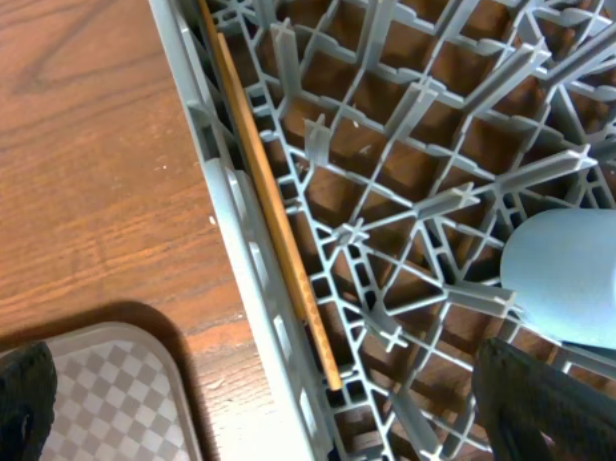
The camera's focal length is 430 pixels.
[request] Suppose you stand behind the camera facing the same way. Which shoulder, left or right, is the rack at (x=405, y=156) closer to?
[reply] Right
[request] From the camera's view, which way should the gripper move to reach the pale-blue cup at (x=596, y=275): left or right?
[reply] Right
